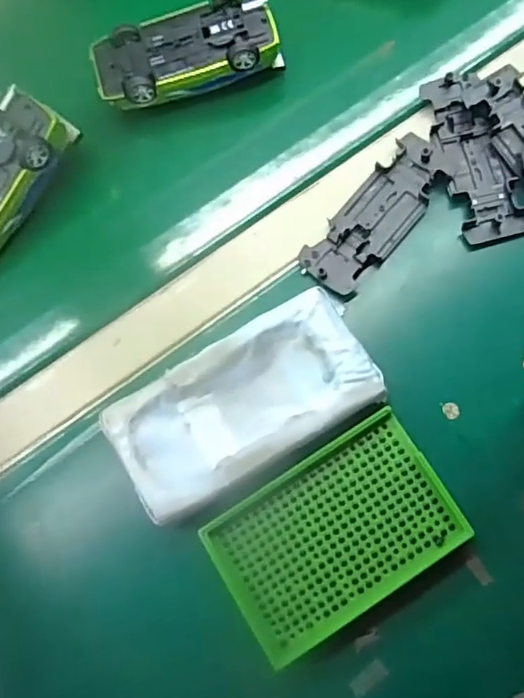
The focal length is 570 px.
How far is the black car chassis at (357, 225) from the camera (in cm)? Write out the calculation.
Edges: (431, 145), (314, 279)
Physical span ≈ 12.4 cm
Apparent span = √((431 − 314)² + (279 − 145)²) = 178 px
Depth = focal length × physical span / apparent span = 570 × 12.4 / 178 = 39.7 cm
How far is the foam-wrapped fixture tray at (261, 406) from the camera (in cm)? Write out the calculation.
Edges: (127, 475), (355, 337)
Physical span ≈ 16.8 cm
Apparent span = √((355 − 127)² + (475 − 337)²) = 267 px
Depth = focal length × physical span / apparent span = 570 × 16.8 / 267 = 35.9 cm
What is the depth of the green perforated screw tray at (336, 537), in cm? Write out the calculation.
Edges: (235, 603), (433, 469)
Physical span ≈ 14.7 cm
Apparent span = √((433 − 235)² + (603 − 469)²) = 239 px
Depth = focal length × physical span / apparent span = 570 × 14.7 / 239 = 35.1 cm
